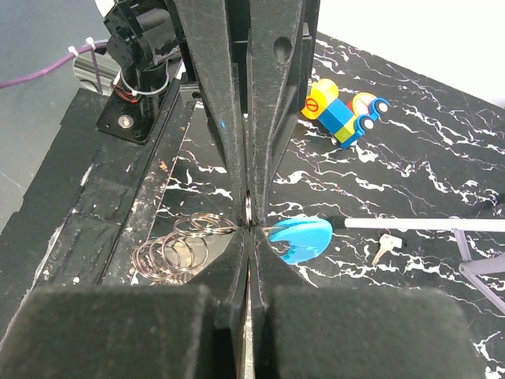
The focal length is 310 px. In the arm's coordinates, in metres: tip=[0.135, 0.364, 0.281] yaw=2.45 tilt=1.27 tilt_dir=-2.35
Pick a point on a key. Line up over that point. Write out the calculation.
Key: at (388, 241)
Spot straight below the gripper: (195, 287)
Gap right in the picture ~ 0.288 m
Gap up in the picture ~ 0.075 m
Picture right, in the arm's axes = (cos(yaw), sin(yaw)) = (cos(2.45), sin(2.45)) = (-0.770, 0.638)
Picture up, in the arm's axes = (-sin(yaw), cos(yaw)) = (-0.638, -0.770)
Move = gap right * picture right + gap up * picture up = 0.288 * (-0.770, 0.638) + 0.075 * (-0.638, -0.770) = (-0.270, 0.126) m
New position = tip + move = (0.135, 0.364) + (-0.270, 0.126) = (-0.135, 0.490) m
Distance to move = sqrt((-0.270)**2 + 0.126**2) = 0.298 m
Lined up to begin with (within 0.02 m)? 0.298 >= 0.02, so no
